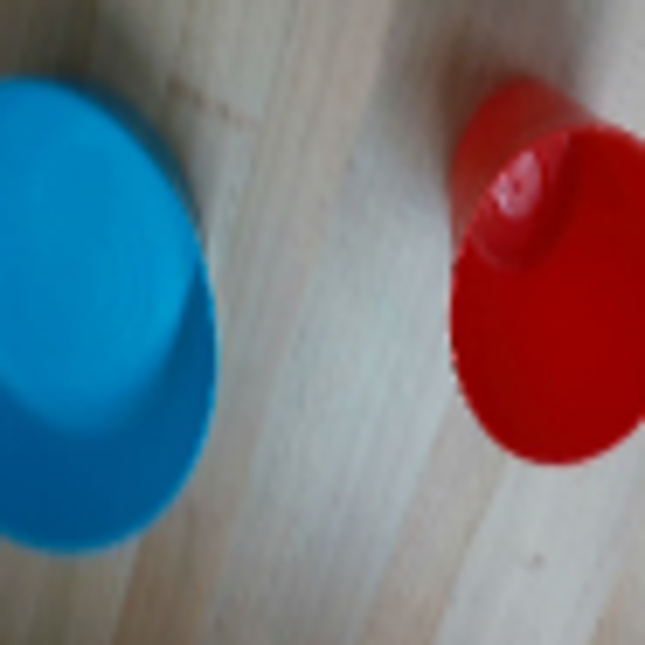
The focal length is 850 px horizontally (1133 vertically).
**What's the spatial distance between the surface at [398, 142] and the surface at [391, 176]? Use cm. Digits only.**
1.1

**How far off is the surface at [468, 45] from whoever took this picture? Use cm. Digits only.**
34.5

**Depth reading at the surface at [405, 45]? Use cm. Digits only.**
34.6

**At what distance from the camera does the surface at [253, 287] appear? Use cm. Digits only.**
37.6

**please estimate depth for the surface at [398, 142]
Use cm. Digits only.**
35.7

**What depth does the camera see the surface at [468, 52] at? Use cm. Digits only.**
34.6

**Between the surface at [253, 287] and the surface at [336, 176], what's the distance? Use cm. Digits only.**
5.2

